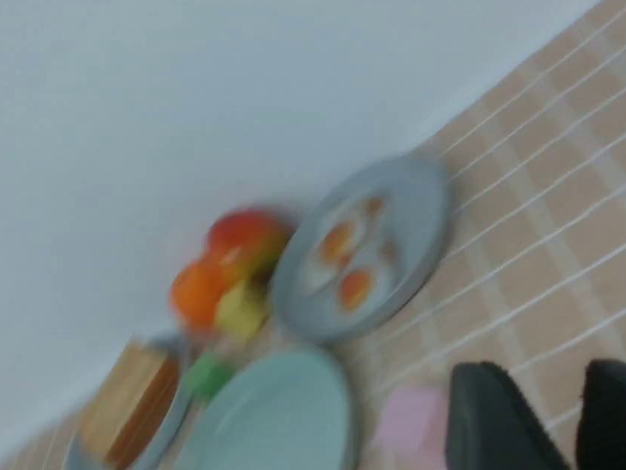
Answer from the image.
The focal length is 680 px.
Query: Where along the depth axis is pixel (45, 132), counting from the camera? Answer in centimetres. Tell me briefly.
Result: The camera is 59.1 cm from pixel (45, 132).
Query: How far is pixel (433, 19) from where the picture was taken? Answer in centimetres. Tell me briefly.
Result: About 54.8 cm.
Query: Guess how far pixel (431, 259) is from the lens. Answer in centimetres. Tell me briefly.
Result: Approximately 48.3 cm.
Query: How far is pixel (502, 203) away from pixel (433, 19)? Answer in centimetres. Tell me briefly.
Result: Close to 16.9 cm.
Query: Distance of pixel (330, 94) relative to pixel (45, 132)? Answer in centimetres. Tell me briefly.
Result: It's about 25.3 cm.
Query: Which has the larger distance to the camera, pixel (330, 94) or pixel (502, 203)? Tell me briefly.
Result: Pixel (330, 94) is farther.
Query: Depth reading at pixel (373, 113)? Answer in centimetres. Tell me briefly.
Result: Around 59.5 cm.
